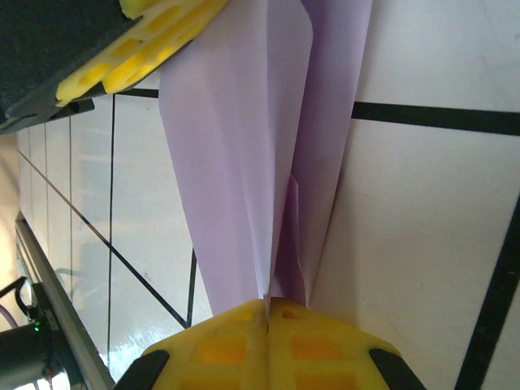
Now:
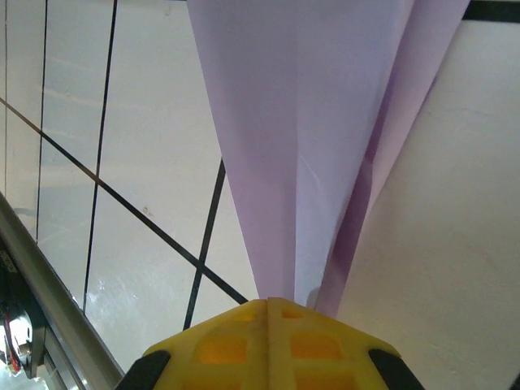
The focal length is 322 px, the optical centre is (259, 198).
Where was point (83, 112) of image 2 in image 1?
[97, 188]
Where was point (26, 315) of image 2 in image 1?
[65, 371]
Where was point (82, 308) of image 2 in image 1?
[107, 365]
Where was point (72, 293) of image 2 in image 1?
[99, 351]
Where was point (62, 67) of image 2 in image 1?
[82, 150]
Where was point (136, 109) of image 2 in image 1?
[133, 186]
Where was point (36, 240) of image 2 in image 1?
[71, 300]
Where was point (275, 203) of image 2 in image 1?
[236, 271]
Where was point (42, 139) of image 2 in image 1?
[72, 210]
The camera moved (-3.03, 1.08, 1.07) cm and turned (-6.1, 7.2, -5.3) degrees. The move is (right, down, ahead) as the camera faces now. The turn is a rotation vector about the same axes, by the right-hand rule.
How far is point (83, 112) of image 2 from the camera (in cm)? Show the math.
Same point in image 1: (97, 188)
Lens distortion: small
Without the rotation = (97, 188) rotated by (6.1, -7.2, 5.3) degrees = (44, 133)
Parallax in x = 44 - 83 = -39 px
Pixels from centre = 44 - 259 = -215 px
Depth = (focal length * move right - pixels from centre * move ahead) / parallax = (322 * (-3.03) - (-215) * 1.07) / (-39) = (-975.66 - (-230.05)) / (-39) = -745.61 / (-39) = 19.1 cm
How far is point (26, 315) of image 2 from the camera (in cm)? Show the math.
Same point in image 1: (65, 371)
Lens distortion: small
Without the rotation = (65, 371) rotated by (6.1, -7.2, 5.3) degrees = (2, 321)
Parallax in x = 2 - 26 = -24 px
Pixels from centre = 2 - 259 = -257 px
Depth = (focal length * move right - pixels from centre * move ahead) / parallax = (322 * (-3.03) - (-257) * 1.07) / (-24) = (-975.66 - (-274.99)) / (-24) = -700.67 / (-24) = 29.2 cm
